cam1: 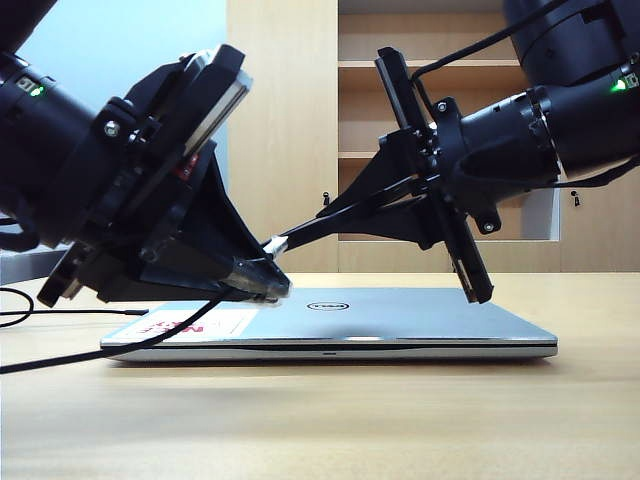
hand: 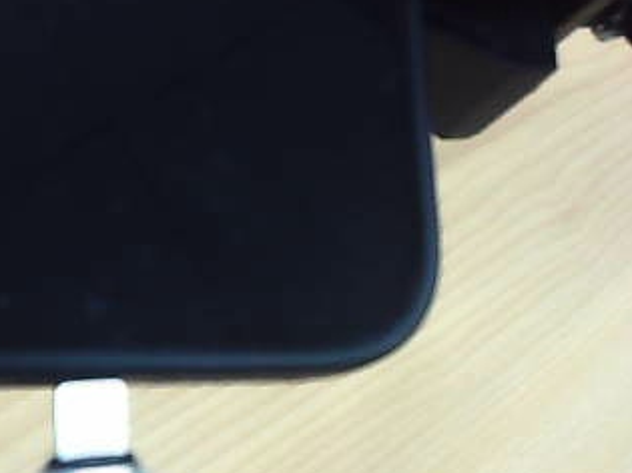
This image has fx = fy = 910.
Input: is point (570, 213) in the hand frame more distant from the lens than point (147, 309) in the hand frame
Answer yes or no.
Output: yes
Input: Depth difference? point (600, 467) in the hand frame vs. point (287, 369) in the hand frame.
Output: 19.3 cm
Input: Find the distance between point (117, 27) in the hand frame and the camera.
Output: 8.7 cm
